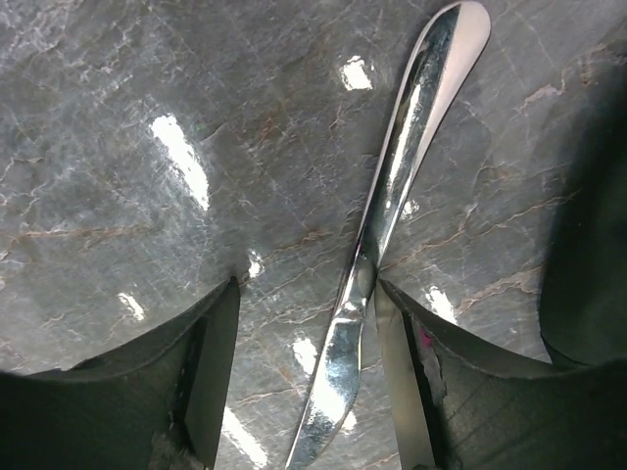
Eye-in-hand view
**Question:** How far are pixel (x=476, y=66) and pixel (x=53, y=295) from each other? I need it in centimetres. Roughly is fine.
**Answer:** Approximately 18 cm

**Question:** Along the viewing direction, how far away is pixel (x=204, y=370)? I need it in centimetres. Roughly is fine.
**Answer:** Approximately 10 cm

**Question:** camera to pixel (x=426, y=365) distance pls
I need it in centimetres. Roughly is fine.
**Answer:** Approximately 8 cm

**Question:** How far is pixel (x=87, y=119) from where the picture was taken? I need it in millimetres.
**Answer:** Approximately 121 mm

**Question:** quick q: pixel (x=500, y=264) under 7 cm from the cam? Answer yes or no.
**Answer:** No

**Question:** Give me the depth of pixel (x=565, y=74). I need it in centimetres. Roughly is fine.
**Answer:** Approximately 12 cm

